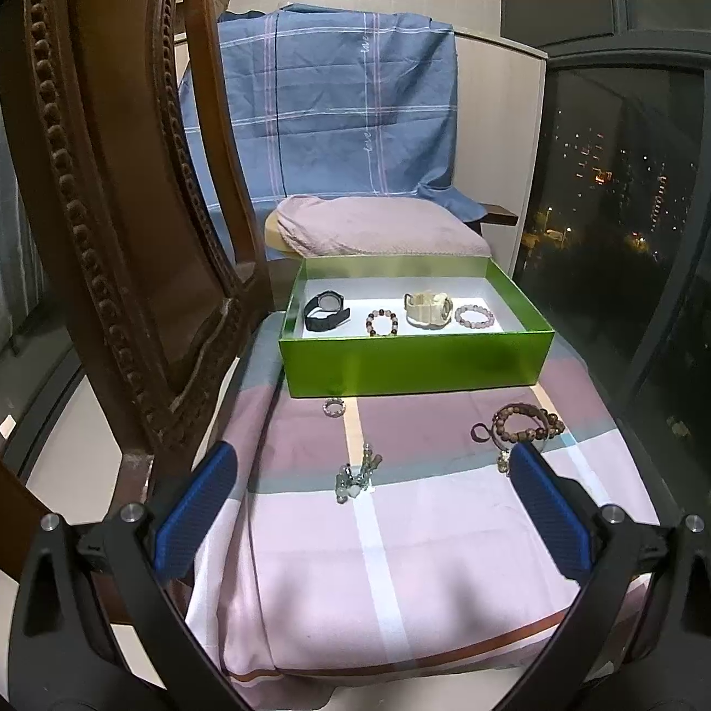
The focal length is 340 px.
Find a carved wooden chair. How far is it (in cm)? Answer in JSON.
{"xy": [114, 245], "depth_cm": 14.1}
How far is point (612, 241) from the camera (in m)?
0.787
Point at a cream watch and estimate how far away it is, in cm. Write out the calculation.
Position in the image: (427, 309)
Edges: (405, 311), (453, 311)
Span in the image = 453 − 405 = 48 px
Actual span ≈ 6.6 cm
Distance from the camera = focal length × actual span ÷ span in the image = 340 × 6.6 ÷ 48 = 46.8 cm
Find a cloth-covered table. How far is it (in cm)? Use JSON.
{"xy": [426, 547], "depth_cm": 21.3}
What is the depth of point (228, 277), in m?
0.300
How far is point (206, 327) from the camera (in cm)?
25.0
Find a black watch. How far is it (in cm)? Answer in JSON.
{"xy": [325, 309], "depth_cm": 46.5}
